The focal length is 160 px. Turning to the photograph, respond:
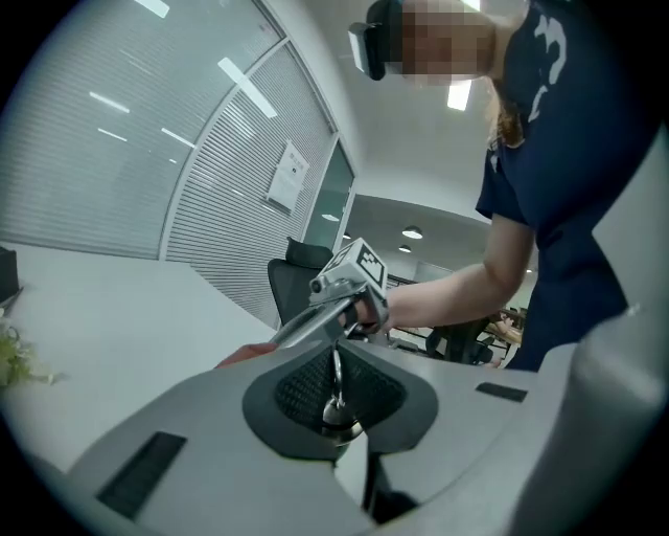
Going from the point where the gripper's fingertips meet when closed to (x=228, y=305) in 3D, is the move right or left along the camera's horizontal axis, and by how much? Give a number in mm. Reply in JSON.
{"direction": "left", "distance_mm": 325}

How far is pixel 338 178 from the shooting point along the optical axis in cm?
186.8

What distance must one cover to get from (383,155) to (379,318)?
3.089 meters

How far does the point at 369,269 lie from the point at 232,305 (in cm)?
43.8

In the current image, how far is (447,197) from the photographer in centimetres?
211.4

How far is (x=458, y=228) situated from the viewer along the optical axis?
124.74 inches

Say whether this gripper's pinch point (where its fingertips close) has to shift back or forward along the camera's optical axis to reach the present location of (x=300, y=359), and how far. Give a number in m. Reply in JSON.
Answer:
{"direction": "back", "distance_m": 0.035}

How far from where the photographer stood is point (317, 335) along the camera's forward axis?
136mm

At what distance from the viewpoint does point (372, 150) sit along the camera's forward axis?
2.415m

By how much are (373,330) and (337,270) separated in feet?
0.293

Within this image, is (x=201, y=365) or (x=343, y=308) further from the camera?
(x=201, y=365)

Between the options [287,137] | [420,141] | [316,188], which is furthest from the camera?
[420,141]

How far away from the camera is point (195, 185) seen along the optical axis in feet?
1.842

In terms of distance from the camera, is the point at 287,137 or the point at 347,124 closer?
the point at 287,137

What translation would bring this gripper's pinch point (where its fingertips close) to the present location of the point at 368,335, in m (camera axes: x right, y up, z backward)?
(0.036, -0.035, -0.078)

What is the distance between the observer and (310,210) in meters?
1.484

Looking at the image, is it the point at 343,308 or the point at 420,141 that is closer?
the point at 343,308

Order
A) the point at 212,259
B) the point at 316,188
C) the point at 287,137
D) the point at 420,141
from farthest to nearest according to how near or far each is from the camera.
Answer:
the point at 420,141
the point at 316,188
the point at 287,137
the point at 212,259

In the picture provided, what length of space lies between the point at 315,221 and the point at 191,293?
144.5 centimetres

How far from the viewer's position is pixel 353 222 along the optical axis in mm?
4412

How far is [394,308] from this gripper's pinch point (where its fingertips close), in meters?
0.152

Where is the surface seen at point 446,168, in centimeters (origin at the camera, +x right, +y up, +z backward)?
(194.9, 168.3, -211.7)

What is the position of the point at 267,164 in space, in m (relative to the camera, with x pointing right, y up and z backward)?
(-0.437, 0.665, -0.893)

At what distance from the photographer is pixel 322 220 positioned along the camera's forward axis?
1.833 meters

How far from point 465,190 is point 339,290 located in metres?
3.168

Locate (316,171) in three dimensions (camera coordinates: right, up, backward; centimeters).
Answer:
(-16.6, 91.2, -138.5)

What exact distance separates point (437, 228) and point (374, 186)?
2361 millimetres
